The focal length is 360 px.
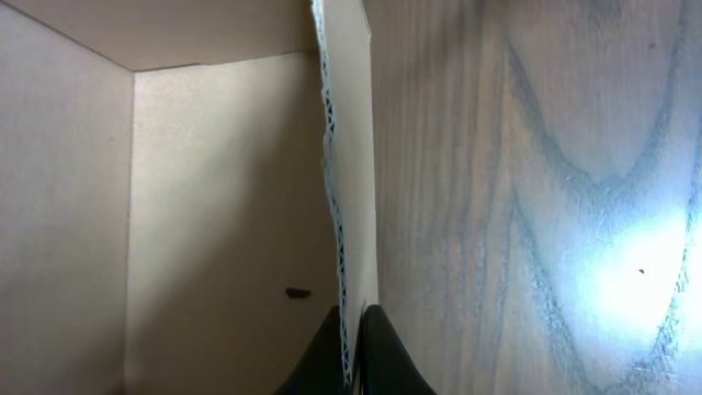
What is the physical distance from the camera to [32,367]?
13.9 centimetres

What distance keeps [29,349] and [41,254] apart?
0.037m

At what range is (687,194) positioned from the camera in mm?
159

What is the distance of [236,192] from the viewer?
177mm

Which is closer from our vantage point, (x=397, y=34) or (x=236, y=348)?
(x=236, y=348)

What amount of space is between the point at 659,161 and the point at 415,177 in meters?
0.113

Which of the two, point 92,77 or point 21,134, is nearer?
point 21,134

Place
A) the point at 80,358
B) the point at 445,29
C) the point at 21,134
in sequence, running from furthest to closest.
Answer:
the point at 445,29 > the point at 80,358 > the point at 21,134

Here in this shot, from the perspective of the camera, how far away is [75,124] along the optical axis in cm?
15.3

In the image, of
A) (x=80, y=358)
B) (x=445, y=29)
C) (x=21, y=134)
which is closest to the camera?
(x=21, y=134)

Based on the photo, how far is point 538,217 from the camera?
0.177 metres

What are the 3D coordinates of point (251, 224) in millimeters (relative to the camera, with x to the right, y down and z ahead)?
(-51, 13, 176)

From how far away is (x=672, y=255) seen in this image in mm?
159

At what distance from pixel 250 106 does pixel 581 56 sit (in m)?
0.167

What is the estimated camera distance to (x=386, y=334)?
7.5 centimetres

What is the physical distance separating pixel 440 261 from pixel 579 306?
68 millimetres

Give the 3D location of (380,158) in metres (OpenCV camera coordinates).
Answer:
(0.015, -0.022, 0.202)

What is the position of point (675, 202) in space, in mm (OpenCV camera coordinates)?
(146, 2, 160)

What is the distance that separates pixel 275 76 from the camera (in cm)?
17.2

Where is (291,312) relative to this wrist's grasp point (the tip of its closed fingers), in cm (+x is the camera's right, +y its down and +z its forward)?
(-3.0, 2.3, 8.1)

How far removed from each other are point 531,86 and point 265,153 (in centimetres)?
13.9

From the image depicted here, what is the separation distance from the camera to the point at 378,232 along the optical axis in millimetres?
199

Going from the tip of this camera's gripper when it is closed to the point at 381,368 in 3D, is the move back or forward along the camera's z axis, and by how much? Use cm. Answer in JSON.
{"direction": "back", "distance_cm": 3.4}

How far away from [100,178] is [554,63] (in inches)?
9.04

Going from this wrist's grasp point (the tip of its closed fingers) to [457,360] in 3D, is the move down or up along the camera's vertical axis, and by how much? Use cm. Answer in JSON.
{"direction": "down", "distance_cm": 5.0}

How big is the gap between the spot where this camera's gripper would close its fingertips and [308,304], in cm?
8.7

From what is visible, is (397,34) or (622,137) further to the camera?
(397,34)
